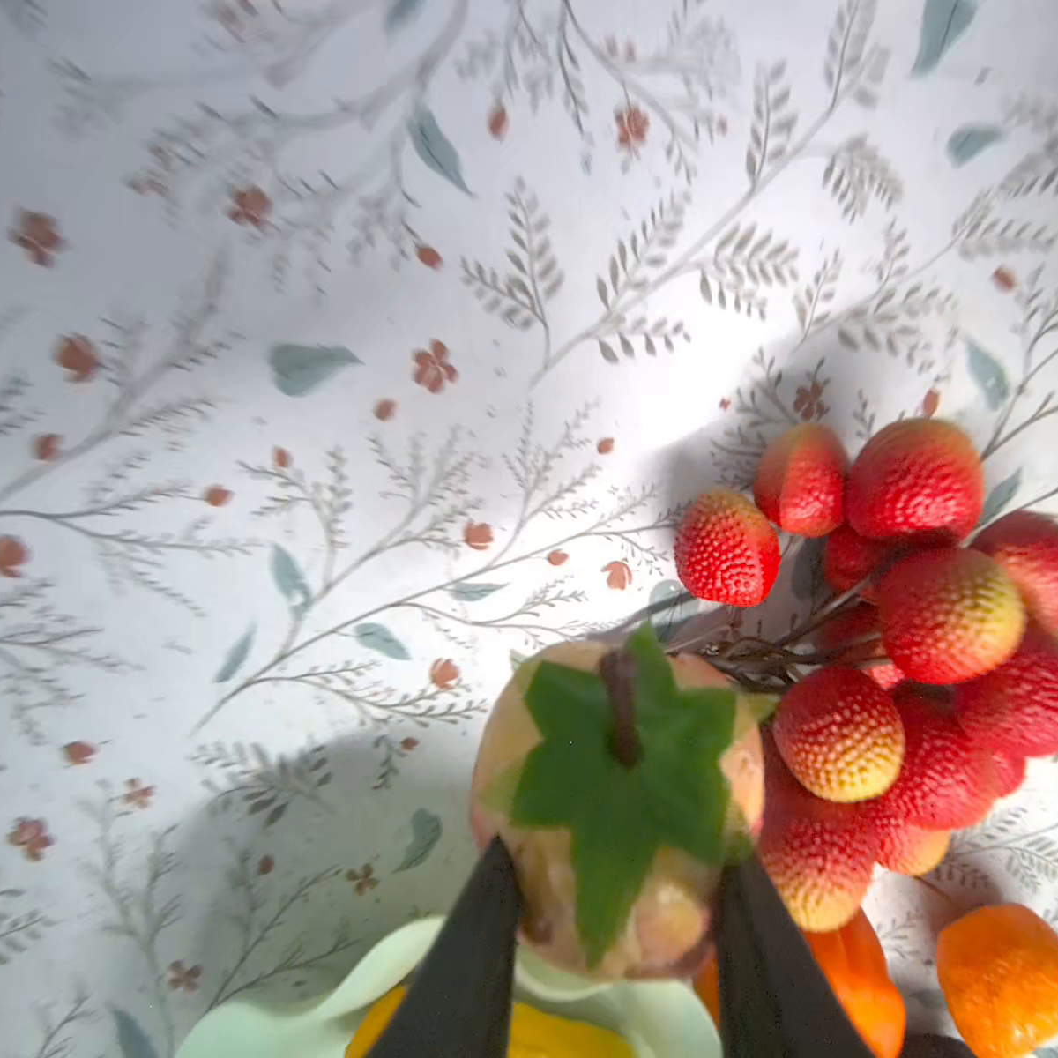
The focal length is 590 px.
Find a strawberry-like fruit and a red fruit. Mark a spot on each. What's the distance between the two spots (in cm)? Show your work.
Strawberry-like fruit: pixel (803, 465), depth ~ 19.9 cm
Red fruit: pixel (727, 538), depth ~ 19.7 cm
Offset across the image ~ 3.4 cm
Depth offset = 19.9 - 19.7 = 0.2 cm
Total distance = sqrt(offset across the image**2 + depth offset**2) = sqrt(3.4**2 + 0.2**2) = 3.4 cm
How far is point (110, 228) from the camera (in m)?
0.209
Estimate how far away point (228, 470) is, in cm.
22.1
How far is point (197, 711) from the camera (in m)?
0.231
